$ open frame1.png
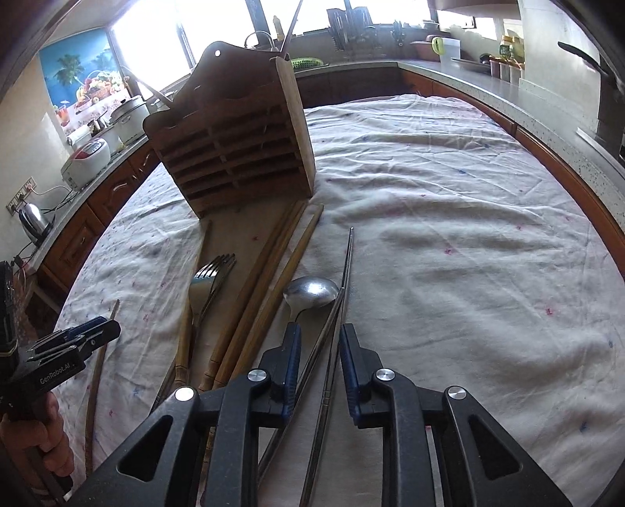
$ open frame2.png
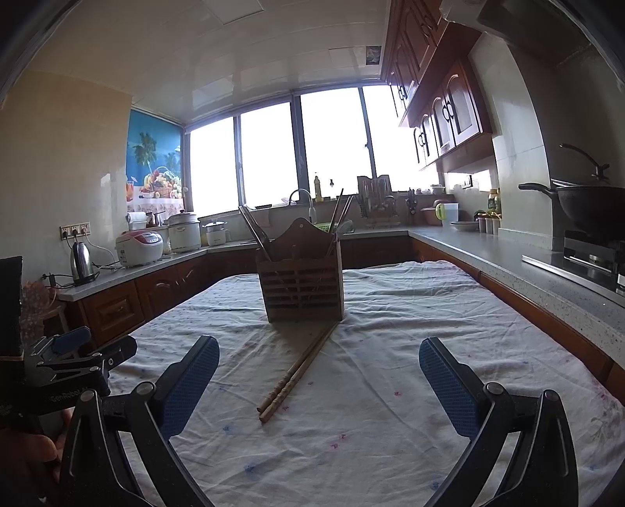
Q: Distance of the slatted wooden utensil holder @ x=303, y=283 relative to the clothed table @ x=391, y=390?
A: 0.242 meters
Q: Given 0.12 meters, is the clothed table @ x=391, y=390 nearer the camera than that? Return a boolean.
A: false
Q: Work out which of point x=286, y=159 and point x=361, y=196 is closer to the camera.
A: point x=361, y=196
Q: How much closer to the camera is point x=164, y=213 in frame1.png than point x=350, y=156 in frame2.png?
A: 1.750 meters
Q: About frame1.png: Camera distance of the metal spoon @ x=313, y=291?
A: 0.149 meters
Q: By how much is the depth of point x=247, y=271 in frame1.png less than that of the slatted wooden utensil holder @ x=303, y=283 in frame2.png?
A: 0.232 meters
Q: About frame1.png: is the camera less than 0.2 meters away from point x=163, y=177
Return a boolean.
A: false
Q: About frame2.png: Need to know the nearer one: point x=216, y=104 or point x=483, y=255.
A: point x=483, y=255
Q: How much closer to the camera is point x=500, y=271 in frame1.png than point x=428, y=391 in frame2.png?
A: 0.071 meters
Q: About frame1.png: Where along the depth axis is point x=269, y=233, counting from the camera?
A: 0.205 meters
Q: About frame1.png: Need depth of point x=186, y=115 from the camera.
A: 0.185 meters
